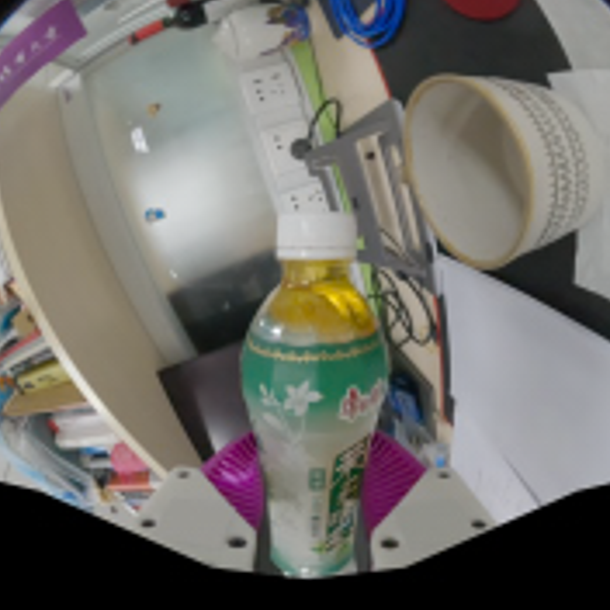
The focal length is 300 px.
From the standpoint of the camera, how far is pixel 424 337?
450 mm

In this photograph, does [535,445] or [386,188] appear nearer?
[535,445]

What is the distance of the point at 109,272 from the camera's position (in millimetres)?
462

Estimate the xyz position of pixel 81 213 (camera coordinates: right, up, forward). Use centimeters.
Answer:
(-39.2, 16.0, 40.2)

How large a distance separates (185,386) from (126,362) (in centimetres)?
13.2

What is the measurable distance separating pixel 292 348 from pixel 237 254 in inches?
18.89

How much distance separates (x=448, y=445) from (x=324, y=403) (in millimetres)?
511

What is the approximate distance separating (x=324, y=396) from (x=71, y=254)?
462 millimetres

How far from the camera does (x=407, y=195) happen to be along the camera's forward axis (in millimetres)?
329

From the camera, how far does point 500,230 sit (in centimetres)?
12.8

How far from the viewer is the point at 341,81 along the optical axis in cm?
34.6

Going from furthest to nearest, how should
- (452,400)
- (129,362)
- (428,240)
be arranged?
(129,362)
(452,400)
(428,240)

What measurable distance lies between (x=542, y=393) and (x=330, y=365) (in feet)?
0.736

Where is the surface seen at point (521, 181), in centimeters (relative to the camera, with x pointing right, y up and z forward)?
(13.5, 7.7, 14.1)

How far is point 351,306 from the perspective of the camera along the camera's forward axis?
10.0 centimetres

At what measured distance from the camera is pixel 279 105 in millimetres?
417

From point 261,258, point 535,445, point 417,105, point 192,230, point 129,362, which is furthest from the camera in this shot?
point 261,258

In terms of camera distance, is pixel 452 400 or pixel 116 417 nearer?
pixel 116 417

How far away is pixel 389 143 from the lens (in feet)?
0.974

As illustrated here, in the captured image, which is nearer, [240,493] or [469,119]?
[240,493]

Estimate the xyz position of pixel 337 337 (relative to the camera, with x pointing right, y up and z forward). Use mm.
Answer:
(10, -10, 94)

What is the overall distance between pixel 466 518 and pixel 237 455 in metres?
0.092

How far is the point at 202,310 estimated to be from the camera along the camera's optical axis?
0.572m
